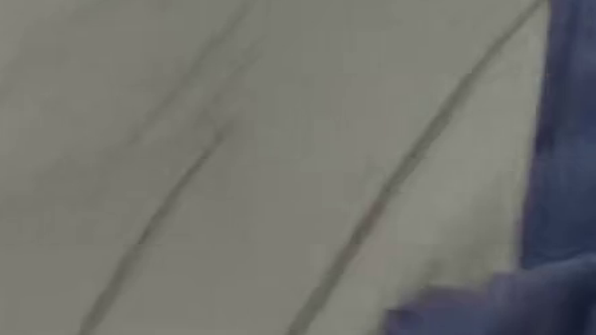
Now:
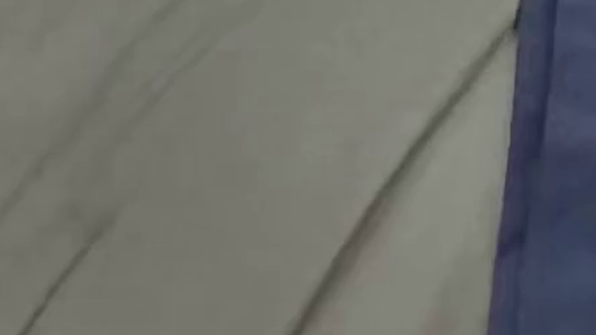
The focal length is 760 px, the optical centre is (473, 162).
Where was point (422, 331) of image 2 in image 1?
[476, 205]
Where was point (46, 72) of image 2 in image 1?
[175, 24]
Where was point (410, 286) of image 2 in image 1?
[467, 173]
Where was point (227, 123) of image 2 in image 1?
[325, 60]
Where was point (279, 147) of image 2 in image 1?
[366, 76]
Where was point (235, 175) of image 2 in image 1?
[332, 96]
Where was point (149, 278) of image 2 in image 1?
[264, 168]
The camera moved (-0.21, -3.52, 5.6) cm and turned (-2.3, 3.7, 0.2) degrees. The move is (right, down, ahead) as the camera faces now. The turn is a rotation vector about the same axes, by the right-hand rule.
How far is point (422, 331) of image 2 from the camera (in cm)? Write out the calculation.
Match in image 1: (476, 205)
Lens distortion: small
Without the rotation = (476, 205) rotated by (2.3, -3.7, -0.2) degrees = (427, 175)
Shift in y = 175 - 331 = -156 px
Pixels from centre = 175 - 162 = 13 px
Depth = (focal length · move down - pixels from centre · move ahead) / shift = (760 · (-3.52) - 13 · 5.6) / (-156) = (-2675.2 - 72.8) / (-156) = -2748 / (-156) = 17.6 cm
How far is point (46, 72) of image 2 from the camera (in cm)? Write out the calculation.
Match in image 1: (175, 24)
Lens distortion: too large to triangulate
Depth ≈ 20.3 cm
